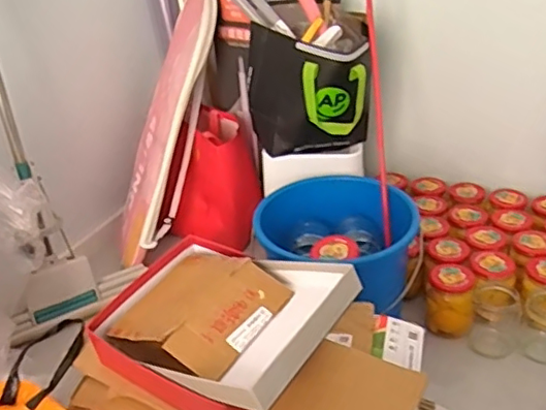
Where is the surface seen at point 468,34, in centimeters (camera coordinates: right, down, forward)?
(41.7, -36.5, 130.5)

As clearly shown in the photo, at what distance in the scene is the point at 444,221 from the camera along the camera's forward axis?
1.290 m

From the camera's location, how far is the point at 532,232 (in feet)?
3.965

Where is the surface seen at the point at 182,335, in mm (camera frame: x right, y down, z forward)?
(-116, 167, 779)

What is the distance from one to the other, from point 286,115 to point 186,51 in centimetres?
27.5

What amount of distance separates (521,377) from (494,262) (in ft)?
0.733

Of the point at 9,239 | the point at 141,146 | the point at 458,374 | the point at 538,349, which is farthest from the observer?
the point at 141,146

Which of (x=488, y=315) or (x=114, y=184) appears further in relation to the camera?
(x=114, y=184)

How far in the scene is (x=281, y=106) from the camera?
118.9 centimetres

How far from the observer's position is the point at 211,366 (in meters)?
0.768

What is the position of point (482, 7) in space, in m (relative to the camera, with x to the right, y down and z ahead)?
(0.438, -0.413, 1.276)

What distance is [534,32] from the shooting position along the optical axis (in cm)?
125.3

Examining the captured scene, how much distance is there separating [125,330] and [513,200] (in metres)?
0.884

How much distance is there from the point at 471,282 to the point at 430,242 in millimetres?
131

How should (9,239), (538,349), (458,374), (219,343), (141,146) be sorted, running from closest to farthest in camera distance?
(219,343) < (9,239) < (538,349) < (458,374) < (141,146)

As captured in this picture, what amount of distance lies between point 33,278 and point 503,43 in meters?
1.072

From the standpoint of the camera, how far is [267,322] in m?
0.820

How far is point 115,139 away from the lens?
1427 mm

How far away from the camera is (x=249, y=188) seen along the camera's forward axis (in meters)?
1.404

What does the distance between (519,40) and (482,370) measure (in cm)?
68.1

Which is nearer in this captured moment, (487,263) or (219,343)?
(219,343)

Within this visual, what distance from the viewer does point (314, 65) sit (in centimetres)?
110.9
